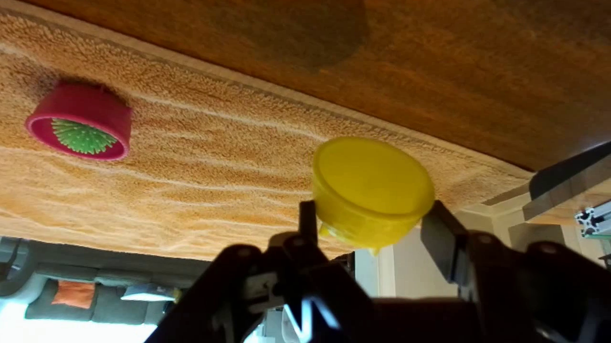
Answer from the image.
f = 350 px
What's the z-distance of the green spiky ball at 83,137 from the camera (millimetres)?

239 mm.

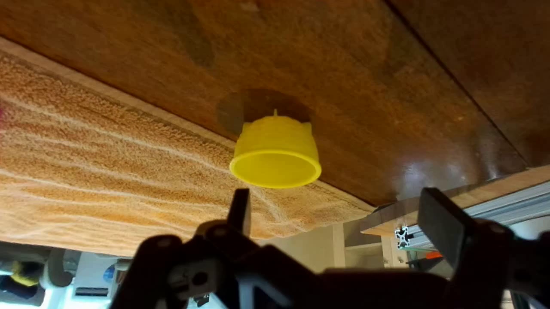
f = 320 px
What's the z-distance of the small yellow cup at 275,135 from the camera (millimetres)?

195 mm.

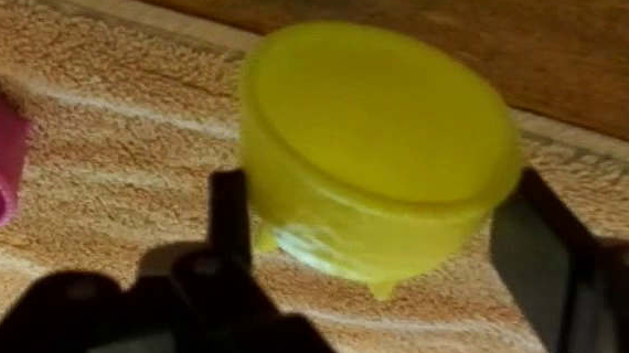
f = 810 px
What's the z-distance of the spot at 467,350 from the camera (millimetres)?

386 mm.

